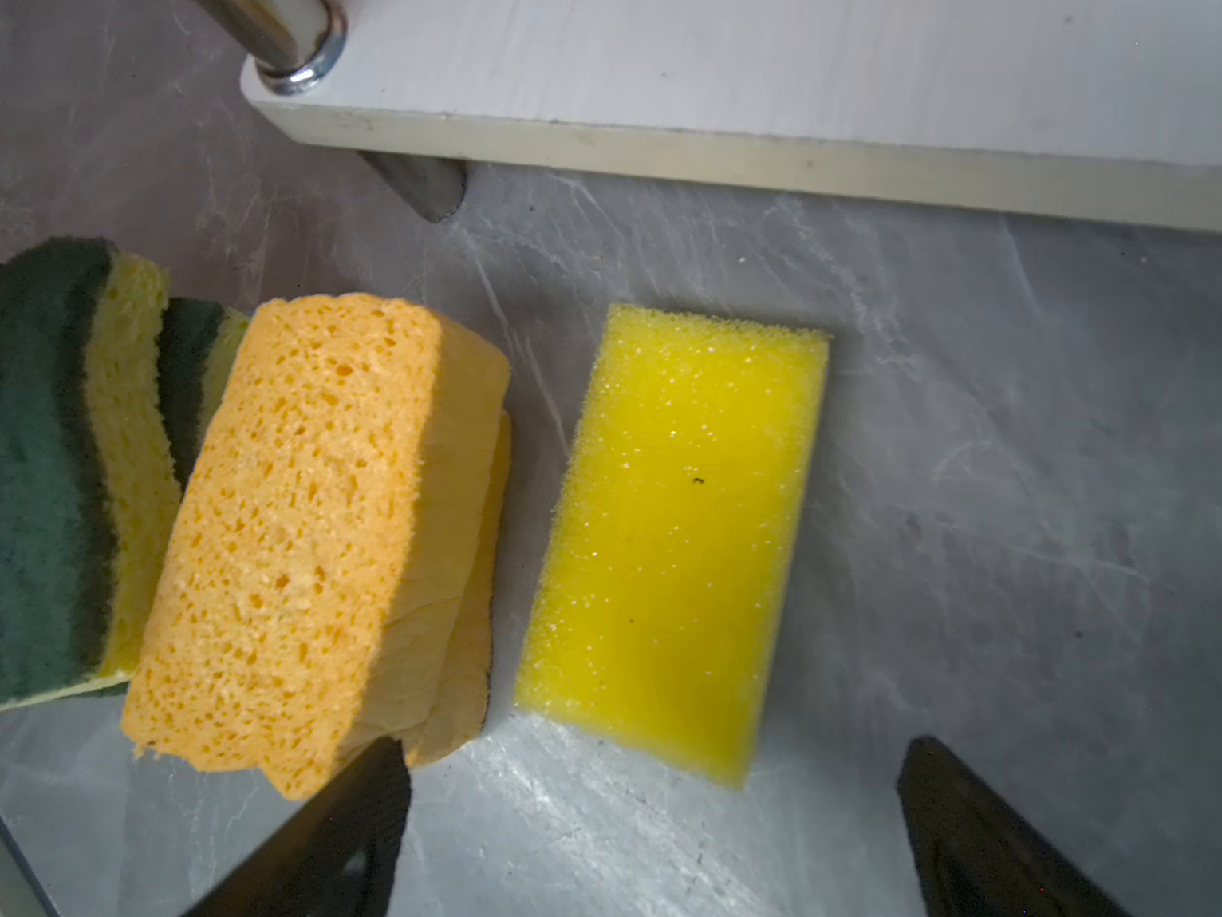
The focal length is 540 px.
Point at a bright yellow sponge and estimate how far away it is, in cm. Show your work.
Location: (650, 642)
Edge pixels: (556, 514), (788, 561)
Apparent span = √((788 - 556)² + (561 - 514)²) = 237 px
True span ≈ 6.7 cm
Depth = focal length · true span / apparent span = 540 · 6.7 / 237 = 15.3 cm
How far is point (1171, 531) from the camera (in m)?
0.141
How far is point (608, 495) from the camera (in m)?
0.155
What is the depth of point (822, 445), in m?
0.166
